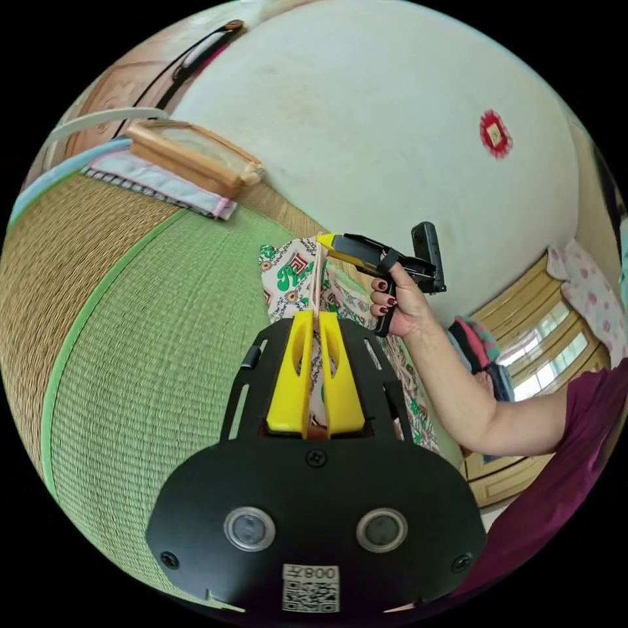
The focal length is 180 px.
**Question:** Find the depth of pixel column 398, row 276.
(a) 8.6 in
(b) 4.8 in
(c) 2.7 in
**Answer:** a

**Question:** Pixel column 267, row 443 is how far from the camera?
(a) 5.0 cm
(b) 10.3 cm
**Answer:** a

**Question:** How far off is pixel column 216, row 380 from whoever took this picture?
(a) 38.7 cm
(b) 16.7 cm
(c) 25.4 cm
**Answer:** b

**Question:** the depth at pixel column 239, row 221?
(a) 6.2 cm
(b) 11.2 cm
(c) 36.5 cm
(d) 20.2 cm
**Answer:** c

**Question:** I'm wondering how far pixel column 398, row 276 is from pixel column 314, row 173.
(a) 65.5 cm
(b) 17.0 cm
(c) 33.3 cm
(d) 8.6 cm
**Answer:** a

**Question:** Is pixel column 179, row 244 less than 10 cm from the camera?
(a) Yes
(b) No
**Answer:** b

